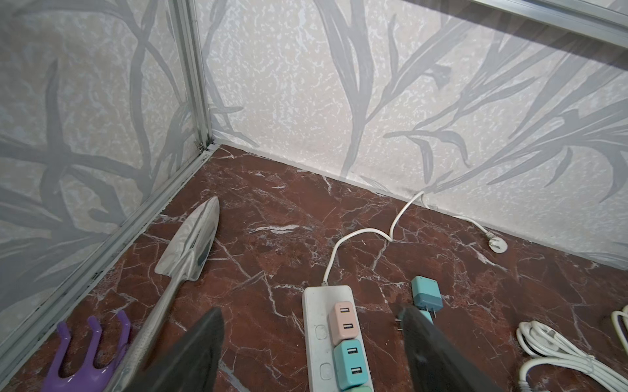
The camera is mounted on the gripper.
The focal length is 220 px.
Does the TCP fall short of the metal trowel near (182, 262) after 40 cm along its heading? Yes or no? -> no
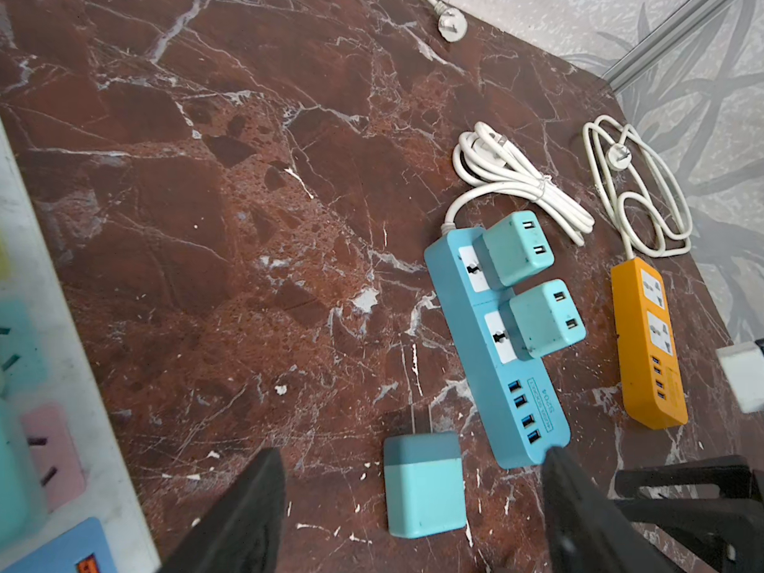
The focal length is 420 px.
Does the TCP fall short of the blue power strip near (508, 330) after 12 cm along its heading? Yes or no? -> yes
